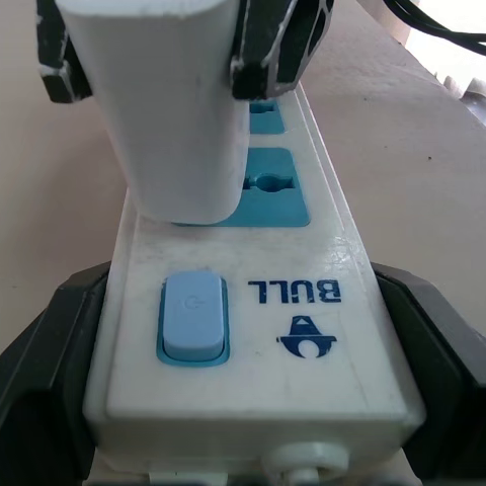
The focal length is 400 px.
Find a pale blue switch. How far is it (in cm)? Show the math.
Location: (193, 311)
Edges: (162, 316), (224, 316)
Span in pixels = 224 - 162 = 62 px
Real span ≈ 1.1 cm
Depth = focal length · real span / span in pixels = 400 · 1.1 / 62 = 7.1 cm
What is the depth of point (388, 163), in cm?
17.2
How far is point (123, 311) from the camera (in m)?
0.079
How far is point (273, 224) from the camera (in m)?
0.091
